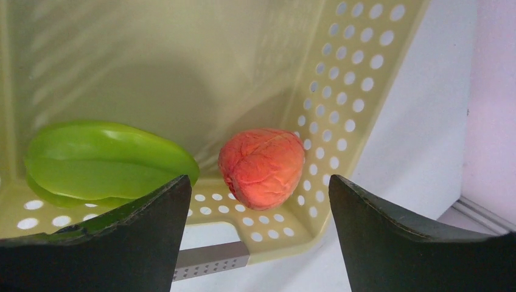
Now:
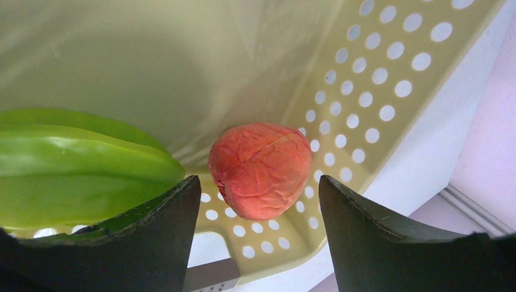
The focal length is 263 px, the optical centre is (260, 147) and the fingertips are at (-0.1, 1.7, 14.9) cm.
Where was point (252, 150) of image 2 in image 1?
[252, 146]
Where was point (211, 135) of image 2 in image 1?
[220, 143]
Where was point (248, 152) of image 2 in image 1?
[249, 148]
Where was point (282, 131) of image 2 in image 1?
[277, 132]
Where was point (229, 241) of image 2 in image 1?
[239, 228]
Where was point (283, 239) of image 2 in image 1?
[288, 229]
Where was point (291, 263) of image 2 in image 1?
[295, 247]
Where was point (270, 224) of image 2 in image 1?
[275, 217]
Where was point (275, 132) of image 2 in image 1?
[271, 132]
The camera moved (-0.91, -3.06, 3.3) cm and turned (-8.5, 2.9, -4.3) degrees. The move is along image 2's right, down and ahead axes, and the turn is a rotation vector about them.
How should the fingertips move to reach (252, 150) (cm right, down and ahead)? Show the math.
Match in image 1: (252, 146)
Lens distortion: small
Corrected for the turn = (252, 146) rotated by (8.5, -2.9, 4.3) degrees = (240, 106)
Shift in y = 106 - 150 = -44 px
Pixels from centre = 106 - 147 = -41 px
Depth = (focal length × move down - pixels from centre × move ahead) / shift = (263 × (-3.06) - (-41) × 3.3) / (-44) = (-804.78 - (-135.3)) / (-44) = -669.48 / (-44) = 15.2 cm
Right of the camera = (x - centre x) × depth / focal length = (252 - 260) × 15.2 / 263 = -0.5 cm
Down from the camera = (y - centre y) × depth / focal length = (150 - 147) × 15.2 / 263 = 0.2 cm
Offset = (right, down, depth) - fingertips = (-0.5, 0.2, 15.2) - (-0.1, 1.7, 14.9) = (-0.4, -1.5, 0.3) cm
If I closed now, would that point be between the fingertips? maybe
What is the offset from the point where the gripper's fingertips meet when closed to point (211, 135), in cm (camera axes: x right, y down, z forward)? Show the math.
Match in image 1: (220, 143)
Lens distortion: small
Corrected for the turn = (220, 143) rotated by (8.5, -2.9, 4.3) degrees = (207, 100)
Shift in y = 100 - 135 = -35 px
Pixels from centre = 100 - 147 = -47 px
Depth = (focal length × move down - pixels from centre × move ahead) / shift = (263 × (-3.06) - (-47) × 3.3) / (-35) = (-804.78 - (-155.1)) / (-35) = -649.68 / (-35) = 18.6 cm
Right of the camera = (x - centre x) × depth / focal length = (211 - 260) × 18.6 / 263 = -3.5 cm
Down from the camera = (y - centre y) × depth / focal length = (135 - 147) × 18.6 / 263 = -0.8 cm
Offset = (right, down, depth) - fingertips = (-3.5, -0.8, 18.6) - (-0.1, 1.7, 14.9) = (-3.4, -2.5, 3.7) cm
If I closed now, would that point be between the fingertips? no
